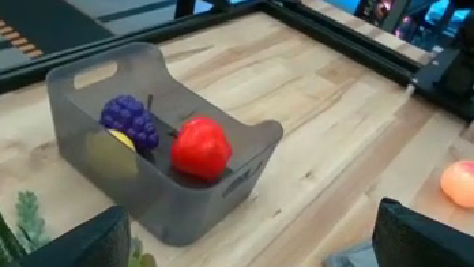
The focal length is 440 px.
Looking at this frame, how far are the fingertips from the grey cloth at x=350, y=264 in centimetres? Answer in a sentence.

It measures 31.9 centimeters.

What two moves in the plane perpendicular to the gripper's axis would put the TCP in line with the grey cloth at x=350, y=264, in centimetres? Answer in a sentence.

Move the gripper 11.6 centimeters to the right and 17.9 centimeters down.

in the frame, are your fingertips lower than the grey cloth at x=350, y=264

No.

